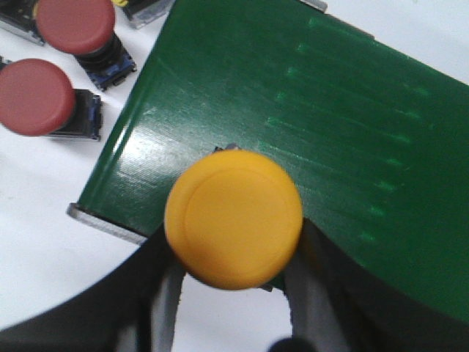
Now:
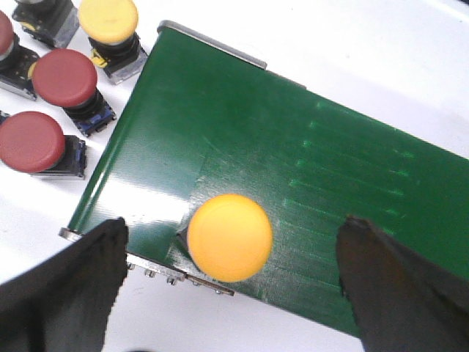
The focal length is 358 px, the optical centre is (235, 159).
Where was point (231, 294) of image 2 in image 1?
[270, 290]
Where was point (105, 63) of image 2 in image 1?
[125, 1]
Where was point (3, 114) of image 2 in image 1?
[4, 60]
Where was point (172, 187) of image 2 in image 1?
hidden
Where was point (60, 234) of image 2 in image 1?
[68, 212]
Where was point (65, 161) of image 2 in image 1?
[76, 121]
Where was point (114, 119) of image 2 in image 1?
[134, 70]
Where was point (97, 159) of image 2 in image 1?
[115, 117]
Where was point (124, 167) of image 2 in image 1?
[148, 134]
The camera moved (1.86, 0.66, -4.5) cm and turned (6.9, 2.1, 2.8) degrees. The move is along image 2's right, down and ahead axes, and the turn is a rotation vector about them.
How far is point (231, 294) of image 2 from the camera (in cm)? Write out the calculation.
In image 1: (270, 290)
Lens distortion: small
Without the rotation = (270, 290) rotated by (-6.9, -2.1, -2.8) degrees = (266, 339)
Disparity in y = 339 − 294 = 45 px
Pixels from centre = 339 − 159 = 180 px
Depth = (focal length × move down − pixels from centre × move ahead) ÷ disparity = (358 × 0.66 − 180 × (-4.5)) ÷ 45 = (236.28 − (-810)) ÷ 45 = 1046.28 ÷ 45 = 23.3 cm
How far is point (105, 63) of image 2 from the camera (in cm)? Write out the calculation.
In image 1: (125, 1)
Lens distortion: small
Without the rotation = (125, 1) rotated by (-6.9, -2.1, -2.8) degrees = (109, 54)
Disparity in y = 54 − 63 = -9 px, too small to triangulate
Depth ≈ 27.4 cm
